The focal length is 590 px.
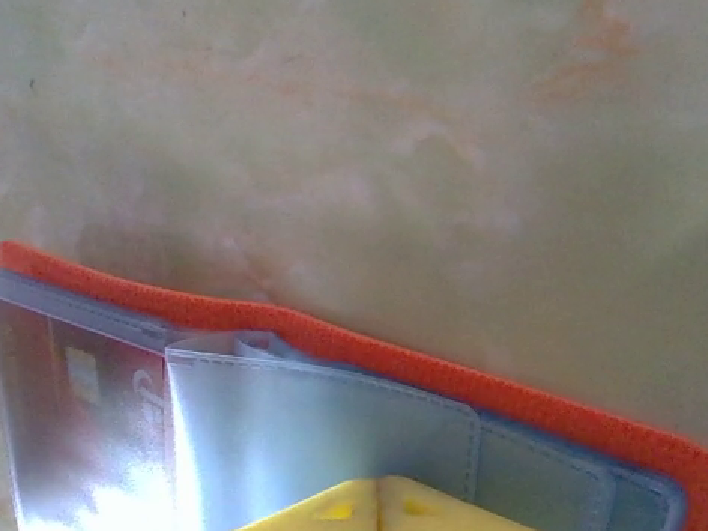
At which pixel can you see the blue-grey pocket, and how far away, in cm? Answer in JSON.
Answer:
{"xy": [332, 427], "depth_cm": 9.5}

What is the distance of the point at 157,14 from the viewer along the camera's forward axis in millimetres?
105

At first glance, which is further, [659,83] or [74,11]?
[74,11]

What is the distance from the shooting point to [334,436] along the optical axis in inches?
3.74

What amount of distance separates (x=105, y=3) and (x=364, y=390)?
0.285 ft

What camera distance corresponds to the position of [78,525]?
148 millimetres

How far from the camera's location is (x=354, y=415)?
0.302ft

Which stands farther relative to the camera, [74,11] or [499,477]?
[74,11]

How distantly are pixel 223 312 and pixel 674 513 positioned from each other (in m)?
0.077

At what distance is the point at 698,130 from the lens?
6.4 cm

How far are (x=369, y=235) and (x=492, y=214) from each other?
0.020 meters

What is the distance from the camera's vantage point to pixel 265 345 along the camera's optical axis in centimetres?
10.0

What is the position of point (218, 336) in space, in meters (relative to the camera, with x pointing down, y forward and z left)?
(0.012, 0.103, 0.024)

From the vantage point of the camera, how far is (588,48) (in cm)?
6.8

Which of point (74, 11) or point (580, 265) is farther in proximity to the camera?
point (74, 11)

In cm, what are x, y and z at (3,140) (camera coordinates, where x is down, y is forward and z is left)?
(-3.0, 14.3, 8.5)

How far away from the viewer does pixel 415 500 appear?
0.265 ft

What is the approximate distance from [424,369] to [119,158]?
7.6 centimetres
